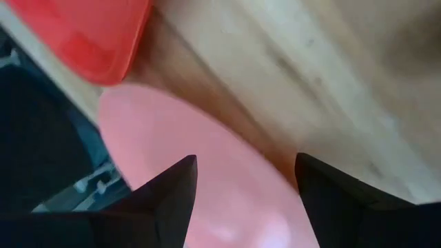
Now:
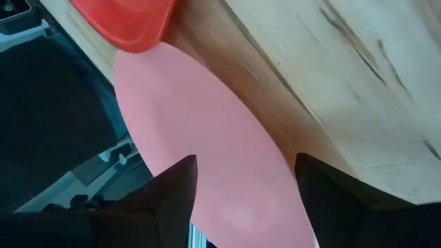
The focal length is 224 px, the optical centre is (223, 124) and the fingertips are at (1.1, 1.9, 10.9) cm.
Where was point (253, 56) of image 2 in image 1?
[217, 88]
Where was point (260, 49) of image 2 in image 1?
[222, 83]
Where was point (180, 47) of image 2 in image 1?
[150, 82]
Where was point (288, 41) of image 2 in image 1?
[244, 76]
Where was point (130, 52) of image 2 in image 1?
[102, 83]
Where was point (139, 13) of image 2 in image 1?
[106, 50]
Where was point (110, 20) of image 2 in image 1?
[79, 53]
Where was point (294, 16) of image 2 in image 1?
[246, 54]
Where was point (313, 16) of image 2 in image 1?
[262, 56]
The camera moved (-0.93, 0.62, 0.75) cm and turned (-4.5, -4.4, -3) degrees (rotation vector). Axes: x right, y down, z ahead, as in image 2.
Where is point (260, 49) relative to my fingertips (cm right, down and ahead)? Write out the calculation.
In image 1: (222, 83)
Lens distortion: small
Corrected for the turn = (222, 83) rotated by (4.5, 4.4, 3) degrees = (242, 65)
Disparity in x = 242 − 260 = -18 px
Pixels from centre = 242 − 223 = 19 px
Depth = (focal length × move right − pixels from centre × move ahead) ÷ disparity = (224 × (-0.93) − 19 × 0.75) ÷ (-18) = (-208.32 − 14.25) ÷ (-18) = -222.57 ÷ (-18) = 12.4 cm
Right of the camera = (x − centre x) × depth ÷ focal length = (260 − 223) × 12.4 ÷ 224 = 2.0 cm
Down from the camera = (y − centre y) × depth ÷ focal length = (49 − 124) × 12.4 ÷ 224 = -4.2 cm
From the fingertips = (right, down, depth) − fingertips = (2.0, -4.2, 12.4) − (1.1, 1.9, 10.9) = (0.9, -6.1, 1.5) cm
Would closing now pinch that exact spot? no
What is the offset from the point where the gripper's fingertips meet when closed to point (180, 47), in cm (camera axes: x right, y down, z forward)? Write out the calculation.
In image 1: (150, 82)
Lens distortion: small, but the point shifts too little to triangulate reliably
Estimated depth ≈ 15.7 cm
Right of the camera = (x − centre x) × depth ÷ focal length = (180 − 223) × 15.7 ÷ 224 = -3.0 cm
Down from the camera = (y − centre y) × depth ÷ focal length = (47 − 124) × 15.7 ÷ 224 = -5.4 cm
From the fingertips = (right, down, depth) − fingertips = (-3.0, -5.4, 15.7) − (1.1, 1.9, 10.9) = (-4.1, -7.3, 4.8) cm
Would closing now pinch that exact spot? no
